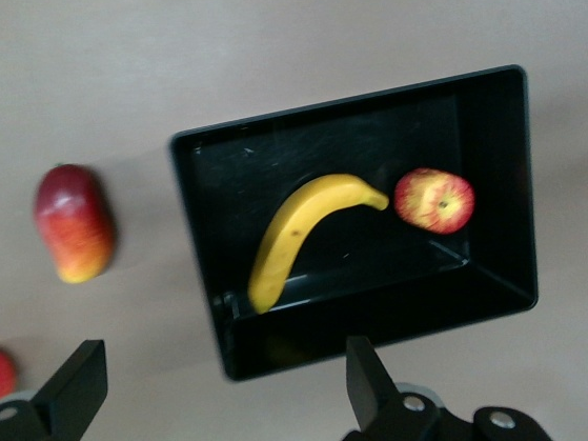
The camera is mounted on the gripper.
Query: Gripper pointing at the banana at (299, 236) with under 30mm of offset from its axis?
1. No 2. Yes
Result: 1.
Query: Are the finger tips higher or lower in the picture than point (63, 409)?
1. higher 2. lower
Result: 1.
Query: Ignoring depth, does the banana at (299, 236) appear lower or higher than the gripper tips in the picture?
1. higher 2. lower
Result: 1.
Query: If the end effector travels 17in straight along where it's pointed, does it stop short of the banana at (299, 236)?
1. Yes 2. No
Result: 2.
